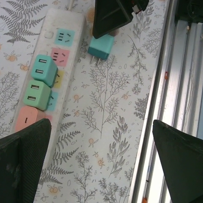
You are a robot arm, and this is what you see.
The fingertips lie closer to one of the metal rail near [177, 85] and the white power strip near [58, 62]: the white power strip.
The teal plug near [101, 47] is located 20.6 cm from the end effector's fingertips.
